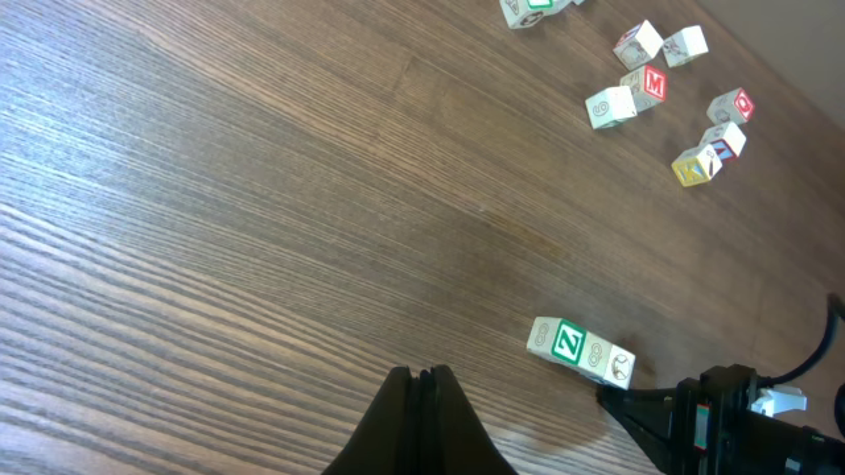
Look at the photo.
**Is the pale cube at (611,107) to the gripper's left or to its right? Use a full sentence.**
The lateral correction needed for the pale cube at (611,107) is to the right.

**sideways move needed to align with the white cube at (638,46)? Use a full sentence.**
The side-to-side move that centers the gripper on the white cube at (638,46) is 8.4 in right.

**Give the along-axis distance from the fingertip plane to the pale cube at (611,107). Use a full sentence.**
Projected onto the approach axis, the distance from the fingertips to the pale cube at (611,107) comes to 13.1 in.

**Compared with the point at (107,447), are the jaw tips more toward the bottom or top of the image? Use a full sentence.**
The jaw tips are closer to the top edge than the point at (107,447).

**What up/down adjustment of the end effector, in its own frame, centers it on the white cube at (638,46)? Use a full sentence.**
In the gripper's own frame, the white cube at (638,46)'s up/down displacement from the approach line is 2.3 in up.

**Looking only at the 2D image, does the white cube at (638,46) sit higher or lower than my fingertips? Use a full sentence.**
The white cube at (638,46) is higher in the 2D image.

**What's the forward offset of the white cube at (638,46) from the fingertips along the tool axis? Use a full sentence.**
The axial distance from the jaws to the white cube at (638,46) is 15.4 in.

